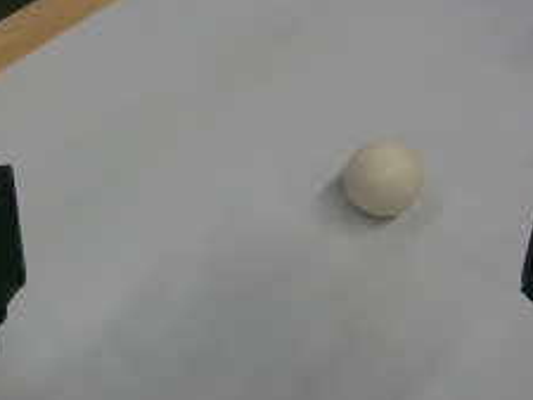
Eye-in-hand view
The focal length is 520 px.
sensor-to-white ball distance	259 mm
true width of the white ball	38 mm
